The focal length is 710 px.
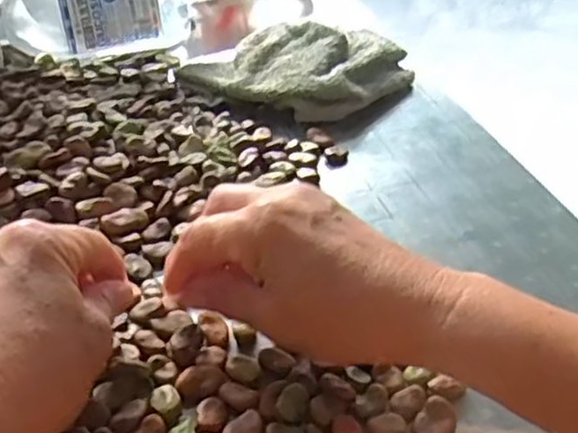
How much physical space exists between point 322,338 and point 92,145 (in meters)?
0.231

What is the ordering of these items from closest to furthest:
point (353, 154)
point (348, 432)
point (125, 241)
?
point (348, 432)
point (125, 241)
point (353, 154)

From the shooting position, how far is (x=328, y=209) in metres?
0.298

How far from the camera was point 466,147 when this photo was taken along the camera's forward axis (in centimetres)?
48.8

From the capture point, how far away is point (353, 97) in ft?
1.664

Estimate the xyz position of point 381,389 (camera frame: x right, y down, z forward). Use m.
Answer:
(0.041, 0.078, 0.321)

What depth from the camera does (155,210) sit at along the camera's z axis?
1.361ft

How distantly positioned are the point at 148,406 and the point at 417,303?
0.126 meters

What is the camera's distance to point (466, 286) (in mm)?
280

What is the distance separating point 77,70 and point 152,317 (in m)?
0.277

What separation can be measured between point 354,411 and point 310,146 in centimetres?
21.3

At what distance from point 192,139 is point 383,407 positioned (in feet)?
0.754

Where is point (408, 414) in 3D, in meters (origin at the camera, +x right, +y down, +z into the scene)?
(0.052, 0.087, 0.314)

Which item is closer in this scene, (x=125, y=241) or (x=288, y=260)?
(x=288, y=260)

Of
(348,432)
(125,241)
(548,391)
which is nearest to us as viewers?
(548,391)

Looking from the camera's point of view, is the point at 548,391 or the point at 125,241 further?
the point at 125,241

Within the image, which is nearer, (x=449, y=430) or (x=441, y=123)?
(x=449, y=430)

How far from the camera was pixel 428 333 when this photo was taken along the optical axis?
270mm

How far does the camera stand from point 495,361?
0.264m

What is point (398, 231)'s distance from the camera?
41.7 centimetres

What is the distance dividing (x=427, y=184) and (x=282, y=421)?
0.208 metres

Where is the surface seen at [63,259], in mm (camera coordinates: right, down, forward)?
(-84, 16, 263)

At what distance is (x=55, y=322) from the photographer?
24.4 centimetres
